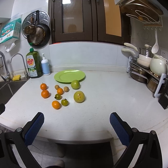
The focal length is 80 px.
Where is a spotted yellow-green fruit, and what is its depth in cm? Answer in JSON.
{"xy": [79, 96], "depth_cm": 32.3}
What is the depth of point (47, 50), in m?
0.590
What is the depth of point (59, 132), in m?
0.227
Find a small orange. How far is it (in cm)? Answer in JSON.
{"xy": [60, 90], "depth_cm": 38.7}
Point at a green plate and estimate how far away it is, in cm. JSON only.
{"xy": [69, 77], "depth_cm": 56.5}
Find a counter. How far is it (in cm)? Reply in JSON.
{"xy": [101, 90], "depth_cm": 42.0}
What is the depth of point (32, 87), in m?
0.468
